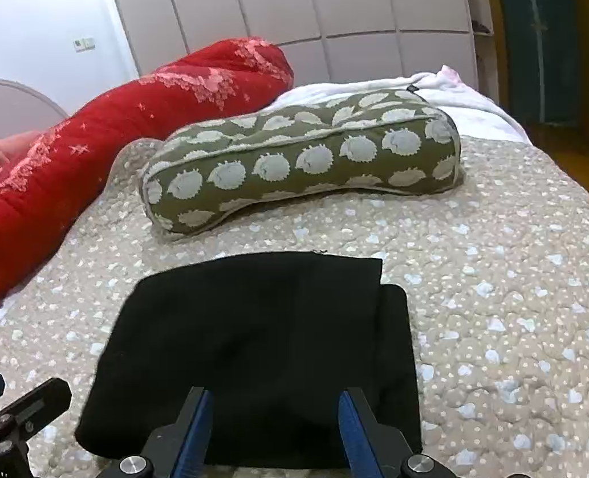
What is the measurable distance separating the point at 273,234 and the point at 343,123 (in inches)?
6.21

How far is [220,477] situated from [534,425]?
192 mm

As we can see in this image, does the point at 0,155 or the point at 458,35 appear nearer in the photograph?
the point at 0,155

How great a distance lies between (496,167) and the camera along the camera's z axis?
45.2 centimetres

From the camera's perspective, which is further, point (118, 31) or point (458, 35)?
point (118, 31)

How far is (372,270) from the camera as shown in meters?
0.225

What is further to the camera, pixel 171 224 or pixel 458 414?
pixel 171 224

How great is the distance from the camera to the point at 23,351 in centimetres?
30.2

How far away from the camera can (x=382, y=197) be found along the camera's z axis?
15.97 inches

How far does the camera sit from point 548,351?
0.187m

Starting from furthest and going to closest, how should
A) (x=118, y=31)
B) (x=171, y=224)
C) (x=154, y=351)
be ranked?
(x=118, y=31) → (x=171, y=224) → (x=154, y=351)

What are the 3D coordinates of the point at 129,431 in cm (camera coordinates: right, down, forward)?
(-9.5, 10.7, 16.3)

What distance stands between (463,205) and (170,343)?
33.6cm

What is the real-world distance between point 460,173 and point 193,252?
0.364 metres

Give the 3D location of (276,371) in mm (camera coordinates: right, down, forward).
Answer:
(-9, 71, 179)

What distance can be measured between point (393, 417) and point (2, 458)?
0.175 m

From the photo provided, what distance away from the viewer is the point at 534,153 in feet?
1.612

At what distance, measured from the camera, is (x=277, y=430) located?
0.154m

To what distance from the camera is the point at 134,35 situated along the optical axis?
1.973 metres

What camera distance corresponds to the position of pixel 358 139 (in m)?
0.378

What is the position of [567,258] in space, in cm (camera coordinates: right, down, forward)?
(25.2, 0.3, 25.4)

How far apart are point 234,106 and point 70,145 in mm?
493

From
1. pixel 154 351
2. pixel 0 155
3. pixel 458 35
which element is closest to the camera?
pixel 154 351
